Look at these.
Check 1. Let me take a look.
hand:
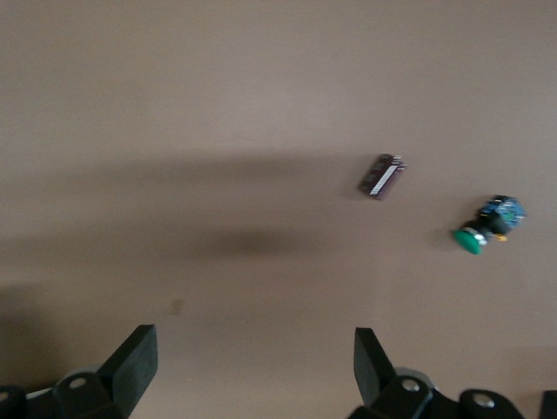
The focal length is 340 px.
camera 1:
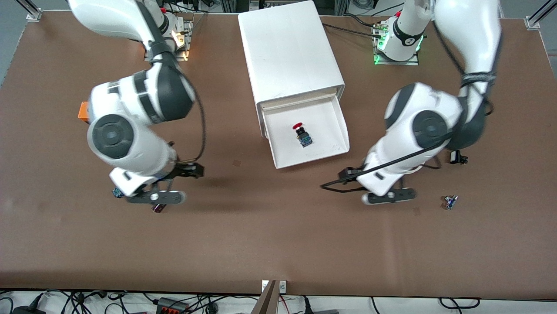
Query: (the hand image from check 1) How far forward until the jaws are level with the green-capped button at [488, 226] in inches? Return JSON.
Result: {"answer_in": 10.0}
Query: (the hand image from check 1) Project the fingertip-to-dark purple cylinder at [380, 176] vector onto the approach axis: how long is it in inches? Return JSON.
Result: {"answer_in": 9.6}
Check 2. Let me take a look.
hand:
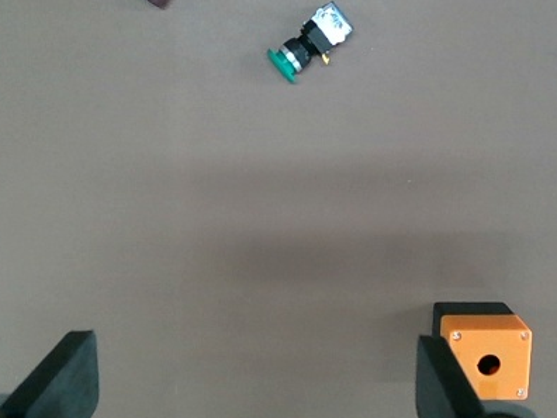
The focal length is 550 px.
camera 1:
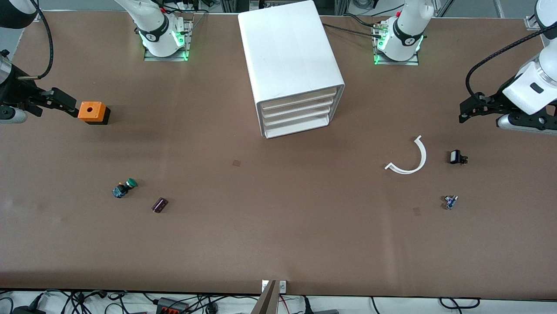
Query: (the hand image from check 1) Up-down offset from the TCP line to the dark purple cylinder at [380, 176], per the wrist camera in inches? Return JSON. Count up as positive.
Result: {"up_in": 2.8}
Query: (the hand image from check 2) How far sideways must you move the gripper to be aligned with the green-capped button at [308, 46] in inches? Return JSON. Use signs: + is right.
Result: {"right_in": 1.0}
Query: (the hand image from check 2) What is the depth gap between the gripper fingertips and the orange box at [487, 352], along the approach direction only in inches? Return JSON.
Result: {"answer_in": 12.8}
